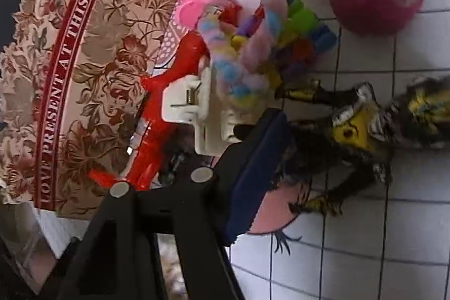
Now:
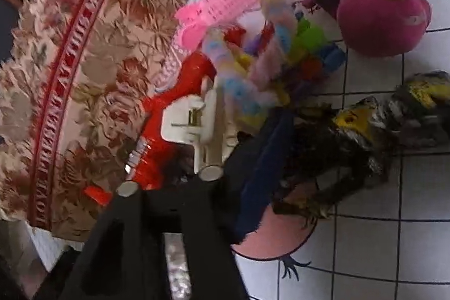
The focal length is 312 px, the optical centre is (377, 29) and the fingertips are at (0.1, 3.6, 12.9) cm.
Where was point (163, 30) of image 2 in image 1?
[162, 7]
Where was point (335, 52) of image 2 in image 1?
[327, 35]
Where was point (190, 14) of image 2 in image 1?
out of view
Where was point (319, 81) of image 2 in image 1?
[311, 62]
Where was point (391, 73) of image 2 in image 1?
[383, 52]
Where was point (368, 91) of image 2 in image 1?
[361, 70]
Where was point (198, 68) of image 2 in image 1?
[194, 48]
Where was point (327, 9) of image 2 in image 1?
out of view
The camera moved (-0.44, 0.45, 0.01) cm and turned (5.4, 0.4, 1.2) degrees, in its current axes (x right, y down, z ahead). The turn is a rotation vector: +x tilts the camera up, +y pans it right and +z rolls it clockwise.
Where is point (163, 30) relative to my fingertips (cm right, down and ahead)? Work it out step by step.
In image 1: (162, 7)
Lens distortion: too large to triangulate
Depth ≈ 20.5 cm
Right of the camera ≈ -17.0 cm
Down from the camera ≈ 0.1 cm
Offset = (right, down, depth) − fingertips = (-17.0, 0.1, 20.5) − (0.1, 3.6, 12.9) = (-17.1, -3.5, 7.6) cm
Is that point where the fingertips would close? no
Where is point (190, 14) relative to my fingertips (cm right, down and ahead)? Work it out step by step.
In image 1: out of view, so can't triangulate
Depth ≈ 18.2 cm
Right of the camera ≈ -12.6 cm
Down from the camera ≈ -1.0 cm
Offset = (right, down, depth) − fingertips = (-12.6, -1.0, 18.2) − (0.1, 3.6, 12.9) = (-12.7, -4.6, 5.3) cm
Is that point where the fingertips would close? no
